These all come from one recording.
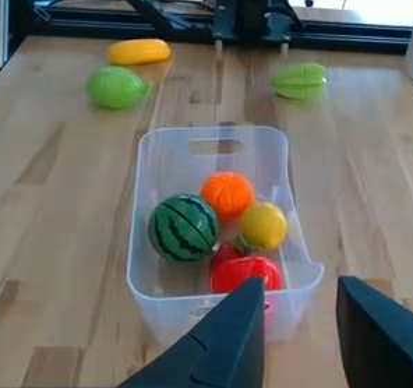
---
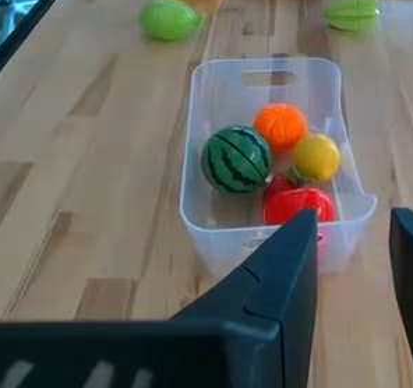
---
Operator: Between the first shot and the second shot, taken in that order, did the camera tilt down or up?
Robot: down
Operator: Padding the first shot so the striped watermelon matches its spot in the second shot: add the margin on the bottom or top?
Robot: bottom
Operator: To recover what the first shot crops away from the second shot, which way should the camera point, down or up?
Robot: down
